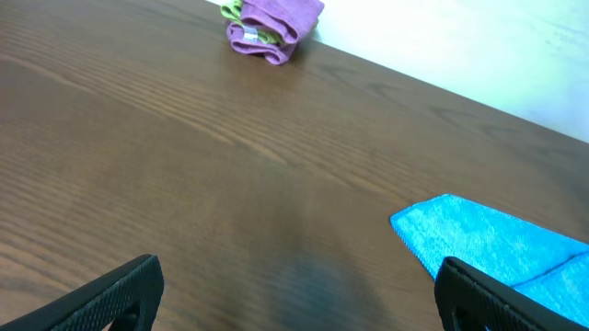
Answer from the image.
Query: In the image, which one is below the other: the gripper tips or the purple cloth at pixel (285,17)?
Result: the gripper tips
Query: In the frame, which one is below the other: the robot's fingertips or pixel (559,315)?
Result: pixel (559,315)
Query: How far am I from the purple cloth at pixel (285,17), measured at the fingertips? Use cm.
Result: 39.9 centimeters
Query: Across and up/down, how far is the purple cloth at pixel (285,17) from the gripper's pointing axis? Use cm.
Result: left 1.6 centimeters, up 7.6 centimeters
